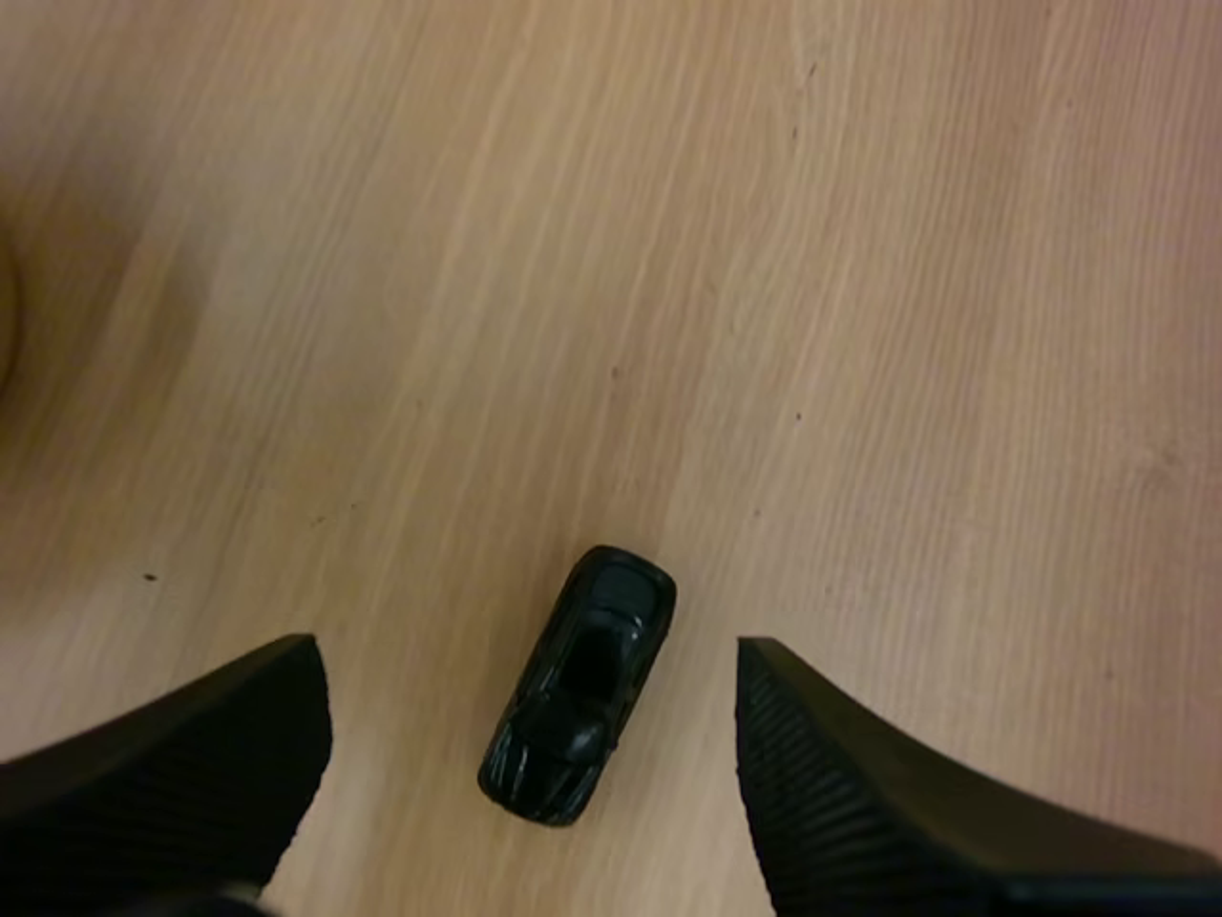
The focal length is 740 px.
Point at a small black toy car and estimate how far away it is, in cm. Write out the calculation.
Pixel: (596, 650)
Edge pixels: (519, 815), (640, 557)
Span in the image = √((640 − 519)² + (815 − 557)²) = 285 px
True span ≈ 6.6 cm
Distance from the camera = focal length × true span / span in the image = 740 × 6.6 / 285 = 17.1 cm
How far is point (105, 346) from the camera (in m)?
0.192
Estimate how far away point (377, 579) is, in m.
0.191
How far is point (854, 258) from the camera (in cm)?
21.8
